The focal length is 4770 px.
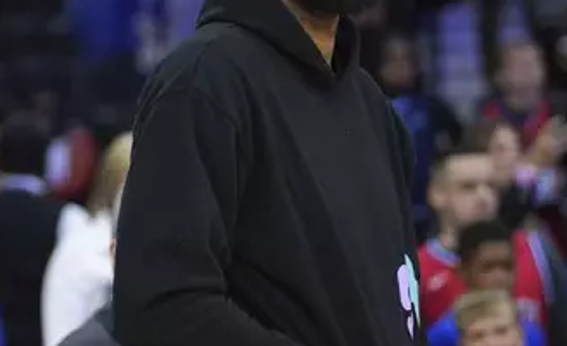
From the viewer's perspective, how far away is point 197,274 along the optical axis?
7465mm

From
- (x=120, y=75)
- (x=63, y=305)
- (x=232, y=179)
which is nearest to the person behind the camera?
(x=232, y=179)

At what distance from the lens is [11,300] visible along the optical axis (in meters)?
21.0

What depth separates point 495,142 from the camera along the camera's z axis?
21.2 metres

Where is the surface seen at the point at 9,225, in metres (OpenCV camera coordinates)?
(-1.18, 0.23, 20.49)

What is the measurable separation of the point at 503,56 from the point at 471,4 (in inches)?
306

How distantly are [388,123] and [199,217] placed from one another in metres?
0.92

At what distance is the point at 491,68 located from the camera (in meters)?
28.1

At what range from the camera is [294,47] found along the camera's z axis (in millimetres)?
7882

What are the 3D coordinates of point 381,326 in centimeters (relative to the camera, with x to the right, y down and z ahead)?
(16, 25, 784)

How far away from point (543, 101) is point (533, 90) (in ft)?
2.68

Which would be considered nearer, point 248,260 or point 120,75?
point 248,260

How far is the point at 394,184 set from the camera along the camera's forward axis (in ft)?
26.8

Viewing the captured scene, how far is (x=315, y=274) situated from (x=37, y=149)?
633 inches

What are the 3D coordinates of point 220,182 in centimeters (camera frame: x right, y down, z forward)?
(-10, 2, 760)

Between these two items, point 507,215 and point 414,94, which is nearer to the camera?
point 507,215

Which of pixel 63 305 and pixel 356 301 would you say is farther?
pixel 63 305

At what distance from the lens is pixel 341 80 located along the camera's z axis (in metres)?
8.09

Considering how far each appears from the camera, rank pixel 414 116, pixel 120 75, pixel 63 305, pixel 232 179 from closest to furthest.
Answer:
1. pixel 232 179
2. pixel 63 305
3. pixel 414 116
4. pixel 120 75

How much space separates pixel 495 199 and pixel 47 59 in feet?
50.8

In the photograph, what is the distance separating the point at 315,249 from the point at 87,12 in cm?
2534

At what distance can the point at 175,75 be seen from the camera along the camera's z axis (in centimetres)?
768

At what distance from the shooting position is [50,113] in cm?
2929
